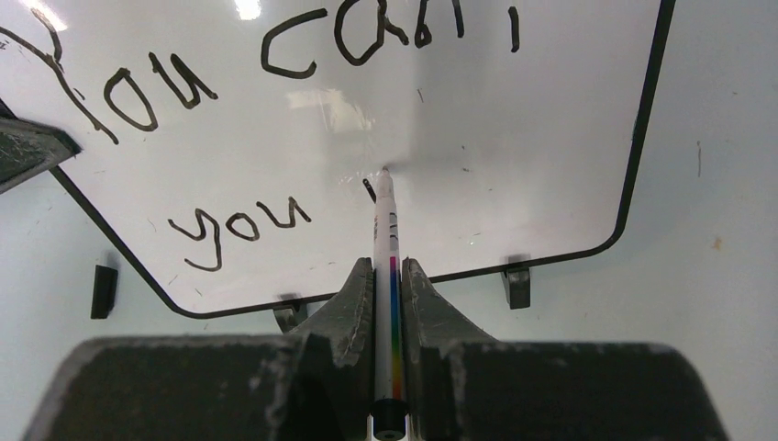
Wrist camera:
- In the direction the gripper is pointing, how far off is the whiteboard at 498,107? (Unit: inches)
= 2.8
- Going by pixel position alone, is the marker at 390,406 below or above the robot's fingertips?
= below
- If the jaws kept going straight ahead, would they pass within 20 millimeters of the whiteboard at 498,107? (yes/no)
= no
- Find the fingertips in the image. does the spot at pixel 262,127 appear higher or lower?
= higher
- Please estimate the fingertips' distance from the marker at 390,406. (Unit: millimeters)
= 67
